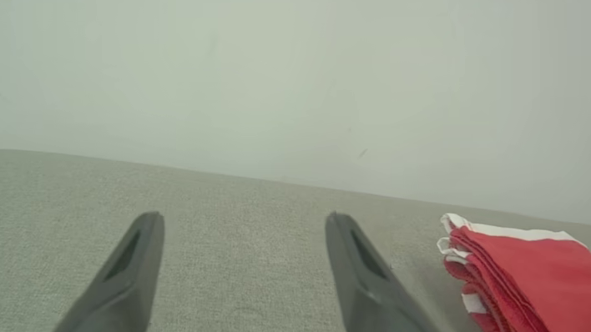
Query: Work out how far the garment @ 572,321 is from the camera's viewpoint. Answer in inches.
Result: ~10 in
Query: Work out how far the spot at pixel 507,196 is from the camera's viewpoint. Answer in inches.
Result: ~31 in
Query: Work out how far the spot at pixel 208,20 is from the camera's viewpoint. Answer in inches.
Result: ~24 in
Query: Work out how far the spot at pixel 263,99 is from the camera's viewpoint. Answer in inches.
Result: ~26 in
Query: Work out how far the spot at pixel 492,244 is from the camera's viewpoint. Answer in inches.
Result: ~12 in
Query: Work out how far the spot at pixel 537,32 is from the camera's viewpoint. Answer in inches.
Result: ~27 in
